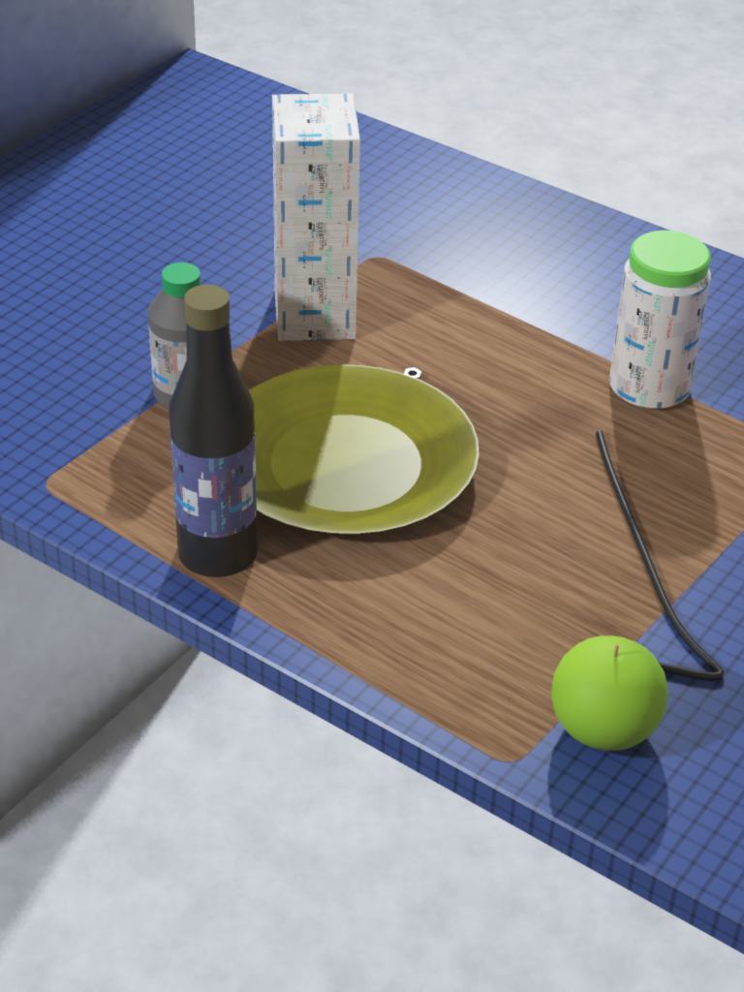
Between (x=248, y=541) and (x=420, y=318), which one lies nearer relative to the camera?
(x=248, y=541)

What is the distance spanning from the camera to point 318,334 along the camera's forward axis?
1575mm

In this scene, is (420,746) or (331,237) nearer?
(420,746)

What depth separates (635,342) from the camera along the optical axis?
1.476 metres

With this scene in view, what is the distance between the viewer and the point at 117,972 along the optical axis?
6.991 ft

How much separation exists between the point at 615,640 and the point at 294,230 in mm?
483

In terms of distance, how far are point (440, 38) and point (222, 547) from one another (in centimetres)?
278.3

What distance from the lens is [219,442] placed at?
126.9cm

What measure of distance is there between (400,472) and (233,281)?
305 millimetres

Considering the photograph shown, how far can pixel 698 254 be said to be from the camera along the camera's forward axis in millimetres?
1446

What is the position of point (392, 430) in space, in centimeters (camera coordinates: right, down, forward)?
(1.7, -5.3, 148.2)

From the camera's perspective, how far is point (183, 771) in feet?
7.748

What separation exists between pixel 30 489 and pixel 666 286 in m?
0.523

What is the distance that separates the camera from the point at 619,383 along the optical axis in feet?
4.965

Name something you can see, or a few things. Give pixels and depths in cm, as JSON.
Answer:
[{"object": "jar", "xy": [660, 319], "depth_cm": 145.2}, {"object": "box", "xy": [316, 215], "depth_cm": 149.6}]

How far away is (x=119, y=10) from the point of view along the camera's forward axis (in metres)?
1.857

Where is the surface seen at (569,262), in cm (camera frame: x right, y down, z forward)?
(18.2, -21.6, 168.1)

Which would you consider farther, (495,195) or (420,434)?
(495,195)
